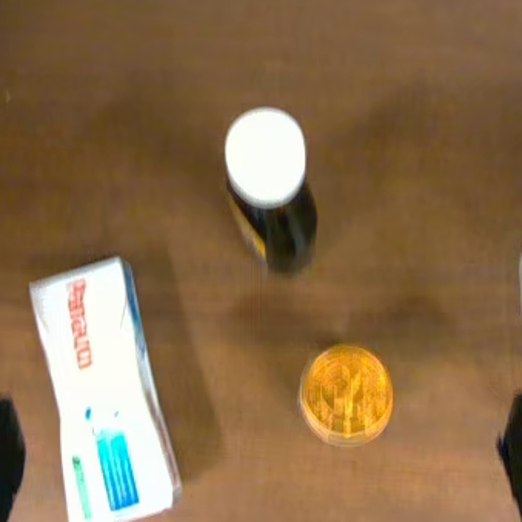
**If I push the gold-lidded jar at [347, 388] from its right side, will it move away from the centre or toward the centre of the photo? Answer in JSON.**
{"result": "toward the centre"}

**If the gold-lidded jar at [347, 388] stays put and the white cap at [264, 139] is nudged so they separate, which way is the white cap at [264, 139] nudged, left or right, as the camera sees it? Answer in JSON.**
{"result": "left"}

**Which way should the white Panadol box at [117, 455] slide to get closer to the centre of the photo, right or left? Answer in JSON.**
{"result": "right"}

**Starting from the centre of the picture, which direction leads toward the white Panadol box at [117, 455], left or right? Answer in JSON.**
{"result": "left"}

